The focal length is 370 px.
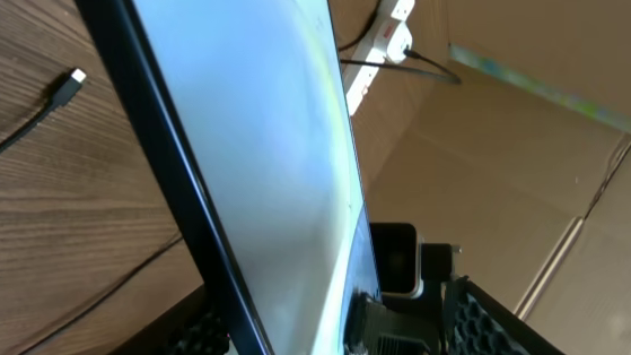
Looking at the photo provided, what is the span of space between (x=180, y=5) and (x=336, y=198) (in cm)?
6.9

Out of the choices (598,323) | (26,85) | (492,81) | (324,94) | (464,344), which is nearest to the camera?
(464,344)

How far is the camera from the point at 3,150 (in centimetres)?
24.5

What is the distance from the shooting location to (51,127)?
0.854ft

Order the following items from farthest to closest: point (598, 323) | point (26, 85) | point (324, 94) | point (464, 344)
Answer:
point (598, 323)
point (26, 85)
point (324, 94)
point (464, 344)

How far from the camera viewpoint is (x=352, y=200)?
0.397ft

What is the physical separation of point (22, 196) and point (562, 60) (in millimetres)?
861

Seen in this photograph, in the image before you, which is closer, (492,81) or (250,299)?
(250,299)

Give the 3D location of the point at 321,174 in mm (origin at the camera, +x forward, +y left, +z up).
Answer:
(97, -2, 1)

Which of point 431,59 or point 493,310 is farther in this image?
point 431,59

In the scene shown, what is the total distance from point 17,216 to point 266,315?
0.291 meters

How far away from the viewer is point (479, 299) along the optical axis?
0.076 meters

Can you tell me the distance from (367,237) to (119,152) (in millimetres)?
259

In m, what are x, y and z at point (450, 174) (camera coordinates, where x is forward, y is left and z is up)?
(0.892, -0.334, 0.007)

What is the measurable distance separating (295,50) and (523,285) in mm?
887

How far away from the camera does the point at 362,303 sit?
124 mm

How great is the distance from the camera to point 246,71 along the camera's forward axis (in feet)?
0.214

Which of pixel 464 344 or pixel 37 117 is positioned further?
pixel 37 117

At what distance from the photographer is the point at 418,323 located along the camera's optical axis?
0.522 ft

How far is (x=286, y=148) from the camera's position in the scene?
7.9cm

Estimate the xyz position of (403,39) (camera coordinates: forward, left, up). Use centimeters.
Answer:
(51.4, -12.6, 19.7)

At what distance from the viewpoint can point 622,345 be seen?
717mm

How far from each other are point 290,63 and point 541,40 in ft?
2.552
